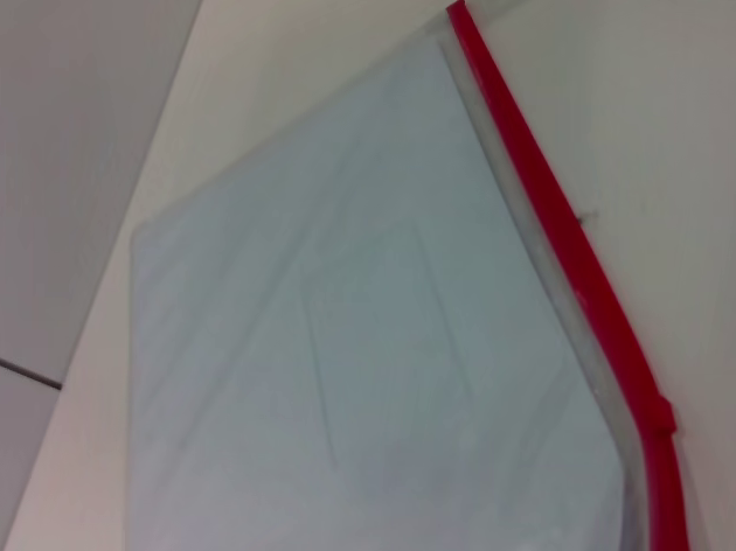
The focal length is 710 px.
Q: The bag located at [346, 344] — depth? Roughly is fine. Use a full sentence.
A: The camera is separated from the bag located at [346, 344] by 29 cm.
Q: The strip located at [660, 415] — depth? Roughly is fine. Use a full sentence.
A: The camera is separated from the strip located at [660, 415] by 21 cm.
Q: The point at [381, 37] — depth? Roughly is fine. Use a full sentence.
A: The camera is separated from the point at [381, 37] by 37 cm.
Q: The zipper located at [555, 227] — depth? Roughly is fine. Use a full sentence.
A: The camera is separated from the zipper located at [555, 227] by 26 cm.
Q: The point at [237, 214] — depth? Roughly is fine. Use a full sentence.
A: The camera is separated from the point at [237, 214] by 38 cm.
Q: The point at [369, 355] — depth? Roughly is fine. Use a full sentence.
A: The camera is separated from the point at [369, 355] by 28 cm.
